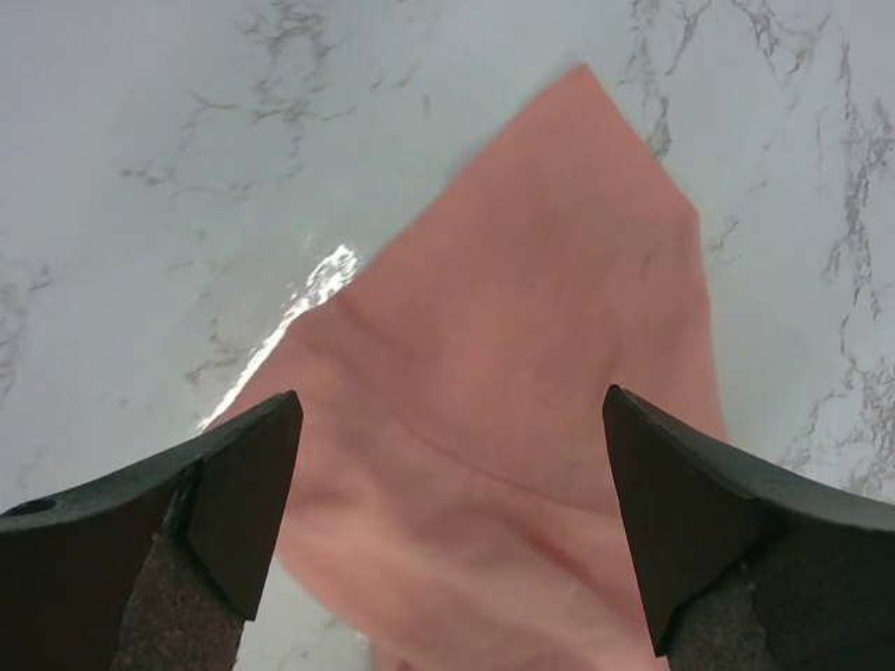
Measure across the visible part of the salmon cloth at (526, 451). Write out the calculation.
Real span ≈ 21.2 cm
Endpoints: (346, 620), (705, 285)
Span in the image = √((705 - 346)² + (620 - 285)²) = 491 px
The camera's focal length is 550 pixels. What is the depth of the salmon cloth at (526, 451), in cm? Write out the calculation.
Distance = focal length × real span / span in the image = 550 × 21.2 / 491 = 23.7 cm
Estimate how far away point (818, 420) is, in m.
0.248
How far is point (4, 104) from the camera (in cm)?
20.8
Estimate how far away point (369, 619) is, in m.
0.234
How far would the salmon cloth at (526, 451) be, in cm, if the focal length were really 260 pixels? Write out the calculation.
Distance = focal length × real span / span in the image = 260 × 21.2 / 491 = 11.2 cm
